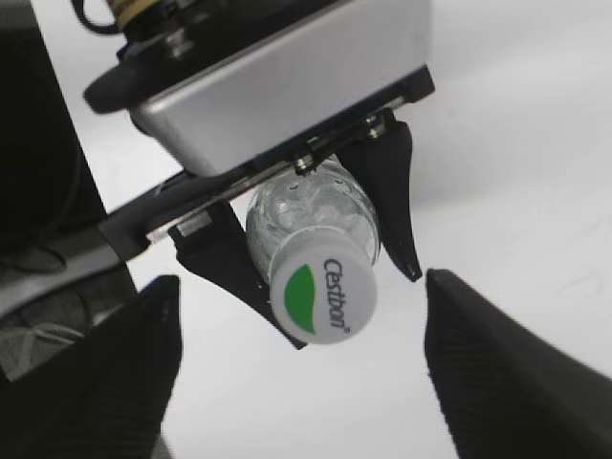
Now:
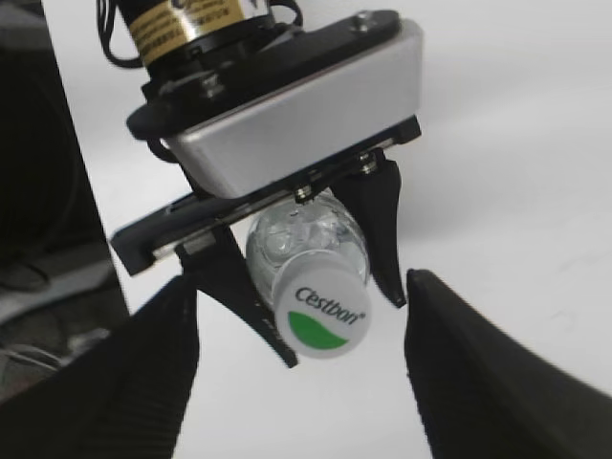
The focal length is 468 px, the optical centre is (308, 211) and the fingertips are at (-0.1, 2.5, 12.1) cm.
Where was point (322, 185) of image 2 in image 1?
[324, 153]
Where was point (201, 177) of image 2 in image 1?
[175, 153]
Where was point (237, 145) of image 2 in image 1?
[212, 113]
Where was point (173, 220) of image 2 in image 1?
[164, 200]
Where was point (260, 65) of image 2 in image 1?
[235, 13]
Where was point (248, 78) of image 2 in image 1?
[221, 30]
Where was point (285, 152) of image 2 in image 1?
[272, 120]
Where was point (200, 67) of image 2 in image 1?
[176, 25]
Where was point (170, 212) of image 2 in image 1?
[160, 192]
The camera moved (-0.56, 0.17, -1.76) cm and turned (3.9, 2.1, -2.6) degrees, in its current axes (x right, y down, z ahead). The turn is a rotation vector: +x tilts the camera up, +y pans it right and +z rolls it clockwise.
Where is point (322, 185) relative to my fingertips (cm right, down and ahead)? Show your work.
Same point in image 1: (324, 153)
Lens distortion: small, but the parallax is too slight for a reliable depth
Depth ≈ 19.6 cm
Right of the camera = (x - centre x) × depth / focal length = (322 - 308) × 19.6 / 468 = 0.6 cm
Down from the camera = (y - centre y) × depth / focal length = (185 - 211) × 19.6 / 468 = -1.1 cm
Offset = (right, down, depth) - fingertips = (0.6, -1.1, 19.6) - (-0.1, 2.5, 12.1) = (0.7, -3.6, 7.5) cm
If I closed now, would that point be between the fingertips? no
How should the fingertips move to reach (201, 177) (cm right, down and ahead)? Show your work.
Same point in image 1: (175, 153)
Lens distortion: small
Without the rotation = (175, 153) rotated by (-3.9, -2.1, 2.6) degrees = (159, 178)
Disparity in x = 159 - 201 = -42 px
Pixels from centre = 159 - 308 = -149 px
Depth = (focal length × move right - pixels from centre × move ahead) / disparity = (468 × (-0.56) - (-149) × (-1.76)) / (-42) = (-262.08 - 262.24) / (-42) = -524.32 / (-42) = 12.5 cm
Right of the camera = (x - centre x) × depth / focal length = (201 - 308) × 12.5 / 468 = -2.9 cm
Down from the camera = (y - centre y) × depth / focal length = (177 - 211) × 12.5 / 468 = -0.9 cm
Offset = (right, down, depth) - fingertips = (-2.9, -0.9, 12.5) - (-0.1, 2.5, 12.1) = (-2.8, -3.4, 0.4) cm
If I closed now, would that point be between the fingertips? no
